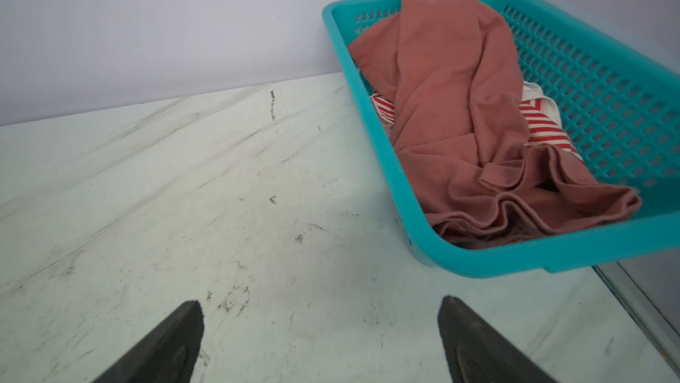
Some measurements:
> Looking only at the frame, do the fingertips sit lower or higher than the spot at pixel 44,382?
Higher
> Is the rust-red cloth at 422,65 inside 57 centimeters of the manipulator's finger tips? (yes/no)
Yes
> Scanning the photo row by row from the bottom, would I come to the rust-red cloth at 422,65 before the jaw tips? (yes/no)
No
